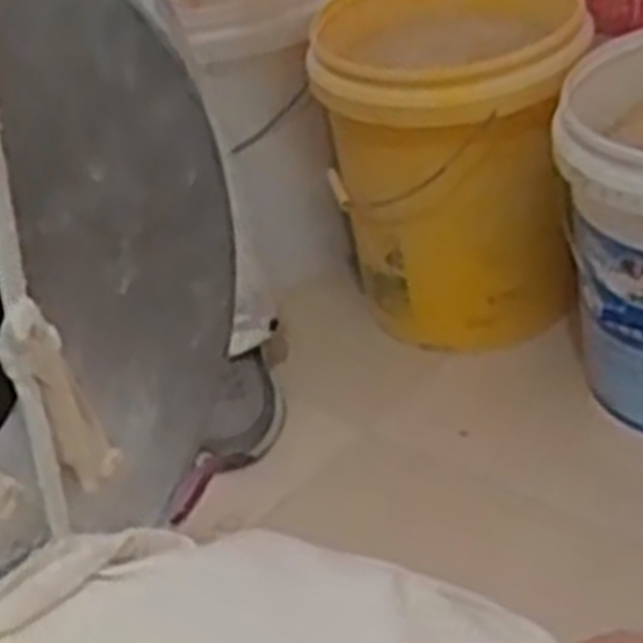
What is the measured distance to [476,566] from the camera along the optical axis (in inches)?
48.88

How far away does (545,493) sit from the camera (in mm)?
1297

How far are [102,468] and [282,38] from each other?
3.646 feet

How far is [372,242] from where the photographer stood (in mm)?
1494

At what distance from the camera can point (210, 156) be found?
1.618ft

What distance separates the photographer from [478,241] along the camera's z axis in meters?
1.46

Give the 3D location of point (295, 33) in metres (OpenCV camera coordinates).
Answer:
(-0.030, -0.335, 1.511)

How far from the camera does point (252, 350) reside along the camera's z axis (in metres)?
1.53

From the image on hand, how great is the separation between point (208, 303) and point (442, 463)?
879 millimetres

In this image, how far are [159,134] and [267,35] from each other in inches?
42.84

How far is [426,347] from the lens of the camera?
1.56m

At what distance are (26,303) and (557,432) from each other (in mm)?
1007

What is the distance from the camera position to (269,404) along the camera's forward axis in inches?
58.49

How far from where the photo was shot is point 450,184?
1.41 metres

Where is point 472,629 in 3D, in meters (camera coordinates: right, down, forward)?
(0.059, 0.121, 0.477)

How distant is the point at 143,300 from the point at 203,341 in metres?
0.04

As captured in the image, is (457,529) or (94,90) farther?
(457,529)

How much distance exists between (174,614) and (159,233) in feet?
0.48

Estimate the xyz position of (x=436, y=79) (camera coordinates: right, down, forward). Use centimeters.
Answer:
(11.9, -24.8, 132.2)
